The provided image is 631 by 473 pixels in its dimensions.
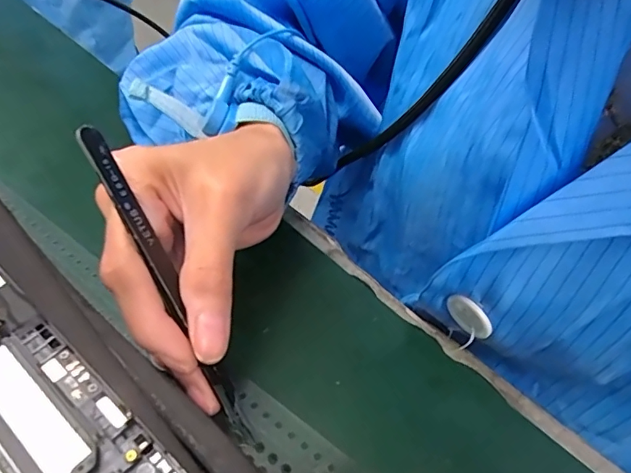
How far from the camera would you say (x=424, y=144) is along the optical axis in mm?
219

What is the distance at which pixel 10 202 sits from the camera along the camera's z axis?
0.248 metres

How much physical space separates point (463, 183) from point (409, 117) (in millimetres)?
51

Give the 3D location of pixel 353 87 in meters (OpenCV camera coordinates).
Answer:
(0.021, -0.084, 0.276)

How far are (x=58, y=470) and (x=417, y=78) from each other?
0.206 m

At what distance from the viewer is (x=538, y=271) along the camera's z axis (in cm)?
16.5

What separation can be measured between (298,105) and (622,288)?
0.149 metres

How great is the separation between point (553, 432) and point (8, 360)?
0.638ft

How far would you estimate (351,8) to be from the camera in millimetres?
272

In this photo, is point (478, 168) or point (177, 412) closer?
point (177, 412)

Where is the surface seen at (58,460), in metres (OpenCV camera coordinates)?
(-0.070, 0.061, 0.133)

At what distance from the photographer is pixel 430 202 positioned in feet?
0.708

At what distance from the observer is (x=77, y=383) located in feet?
0.483

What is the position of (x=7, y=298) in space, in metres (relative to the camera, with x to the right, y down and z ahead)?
(-0.104, 0.021, 0.166)

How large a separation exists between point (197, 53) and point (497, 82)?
14.8 cm

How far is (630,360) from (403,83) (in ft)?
0.496

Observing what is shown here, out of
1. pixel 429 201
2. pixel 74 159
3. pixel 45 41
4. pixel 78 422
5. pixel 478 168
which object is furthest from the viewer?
pixel 45 41

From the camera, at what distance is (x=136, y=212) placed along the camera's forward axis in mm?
157

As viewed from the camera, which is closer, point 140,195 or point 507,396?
point 140,195

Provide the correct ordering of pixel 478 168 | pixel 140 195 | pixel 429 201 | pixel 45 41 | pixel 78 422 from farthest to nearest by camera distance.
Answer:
pixel 45 41 → pixel 429 201 → pixel 478 168 → pixel 140 195 → pixel 78 422

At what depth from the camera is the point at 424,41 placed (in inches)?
8.91

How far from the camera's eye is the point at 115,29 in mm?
861

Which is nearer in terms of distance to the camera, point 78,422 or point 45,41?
point 78,422
